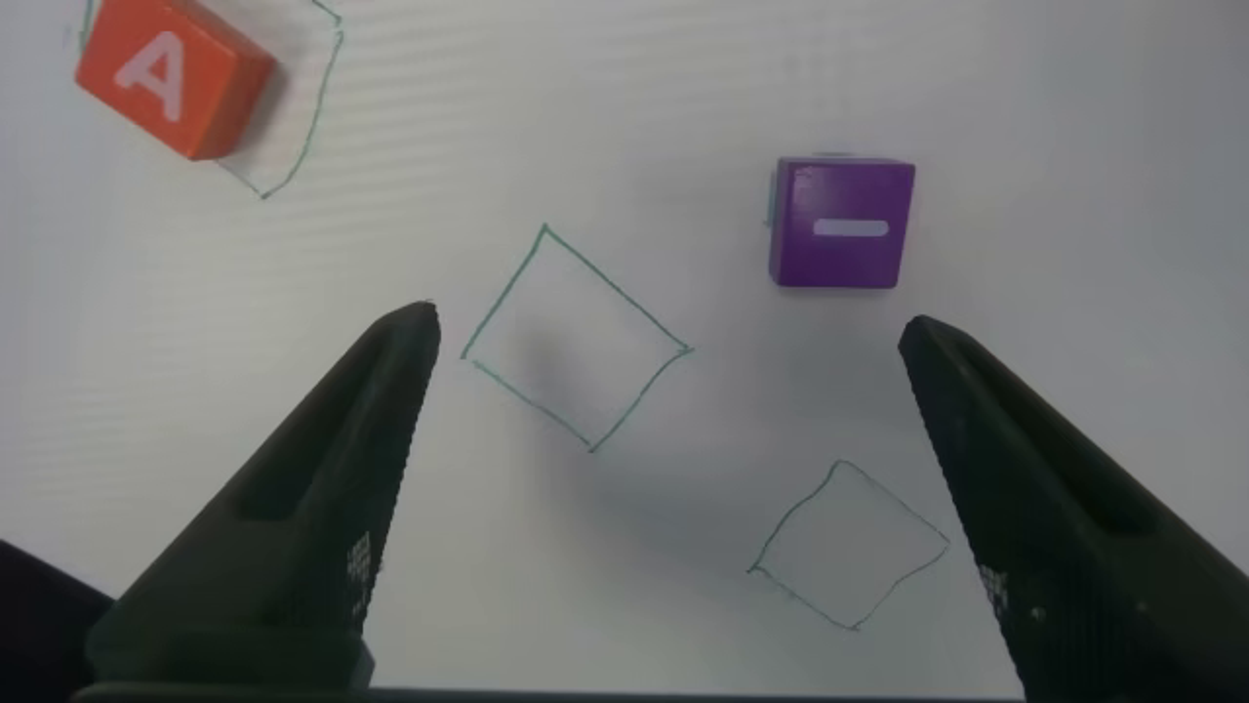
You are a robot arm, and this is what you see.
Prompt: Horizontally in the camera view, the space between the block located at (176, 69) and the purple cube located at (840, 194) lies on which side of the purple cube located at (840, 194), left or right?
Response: Left.

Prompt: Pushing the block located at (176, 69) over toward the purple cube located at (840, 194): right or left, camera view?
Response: Right.

